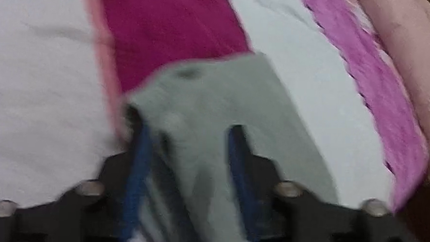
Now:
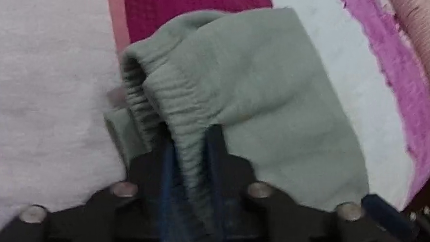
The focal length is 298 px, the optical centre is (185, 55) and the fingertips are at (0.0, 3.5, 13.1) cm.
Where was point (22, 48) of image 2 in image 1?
[25, 102]
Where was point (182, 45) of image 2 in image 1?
[174, 93]
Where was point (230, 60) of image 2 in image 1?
[218, 103]
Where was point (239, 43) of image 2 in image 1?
[223, 88]
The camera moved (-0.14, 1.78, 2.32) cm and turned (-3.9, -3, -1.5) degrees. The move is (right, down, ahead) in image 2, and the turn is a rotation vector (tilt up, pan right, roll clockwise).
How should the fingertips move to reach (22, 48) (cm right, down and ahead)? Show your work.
In image 1: (25, 102)
Lens distortion: too large to triangulate
Estimated depth ≈ 13.7 cm
Right of the camera ≈ -8.4 cm
Down from the camera ≈ -0.3 cm
From the fingertips = (right, down, depth) − fingertips = (-8.4, -0.3, 13.7) − (0.0, 3.5, 13.1) = (-8.4, -3.8, 0.6) cm
Between the fingers? no
